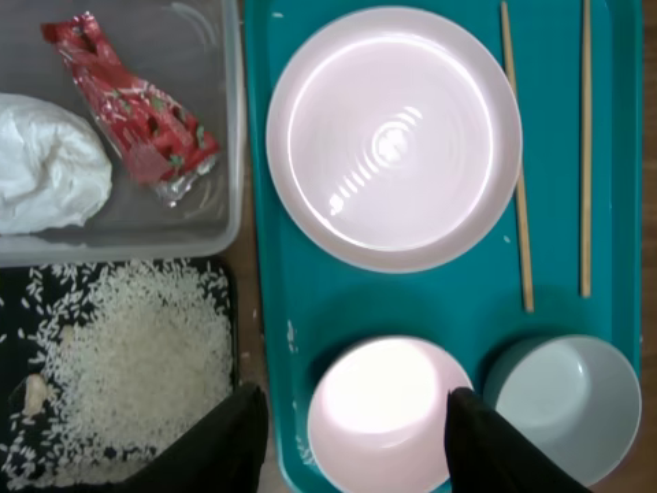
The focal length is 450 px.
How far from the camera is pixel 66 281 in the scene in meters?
0.33

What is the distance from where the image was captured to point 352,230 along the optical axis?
0.34m

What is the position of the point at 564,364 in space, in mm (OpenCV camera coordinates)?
(197, 99, 356)

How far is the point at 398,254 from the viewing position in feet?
1.11

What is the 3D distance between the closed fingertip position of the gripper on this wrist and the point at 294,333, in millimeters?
252

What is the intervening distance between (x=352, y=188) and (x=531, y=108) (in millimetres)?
159

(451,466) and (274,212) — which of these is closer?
(451,466)

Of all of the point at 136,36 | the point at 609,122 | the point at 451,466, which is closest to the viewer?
the point at 451,466

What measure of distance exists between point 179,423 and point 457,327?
226mm

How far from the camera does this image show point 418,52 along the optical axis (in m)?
0.32

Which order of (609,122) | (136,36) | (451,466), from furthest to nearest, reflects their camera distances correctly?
(609,122) > (136,36) > (451,466)

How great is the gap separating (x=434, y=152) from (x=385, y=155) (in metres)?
0.04

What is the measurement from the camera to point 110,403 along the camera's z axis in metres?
0.33

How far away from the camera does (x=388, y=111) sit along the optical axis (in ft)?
1.08

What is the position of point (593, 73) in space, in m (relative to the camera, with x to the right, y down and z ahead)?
(0.215, -0.141, 0.345)

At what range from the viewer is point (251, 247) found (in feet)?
1.10

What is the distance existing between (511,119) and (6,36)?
353 millimetres

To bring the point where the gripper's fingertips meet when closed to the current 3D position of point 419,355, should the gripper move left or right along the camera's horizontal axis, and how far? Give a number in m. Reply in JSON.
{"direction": "right", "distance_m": 0.065}

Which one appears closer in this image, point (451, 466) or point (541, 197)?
point (451, 466)

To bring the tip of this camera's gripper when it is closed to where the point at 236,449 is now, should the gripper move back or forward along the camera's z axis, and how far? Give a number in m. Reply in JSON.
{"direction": "back", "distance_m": 0.020}

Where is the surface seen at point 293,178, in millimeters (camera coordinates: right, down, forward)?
(-25, -49, 328)

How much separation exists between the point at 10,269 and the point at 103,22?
182mm

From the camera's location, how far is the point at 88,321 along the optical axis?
330 millimetres

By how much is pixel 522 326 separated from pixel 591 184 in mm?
131

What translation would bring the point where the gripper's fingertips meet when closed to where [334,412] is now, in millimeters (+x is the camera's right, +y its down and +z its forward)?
(0, 93, 244)

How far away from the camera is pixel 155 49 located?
316 mm

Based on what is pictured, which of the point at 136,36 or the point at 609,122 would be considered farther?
the point at 609,122
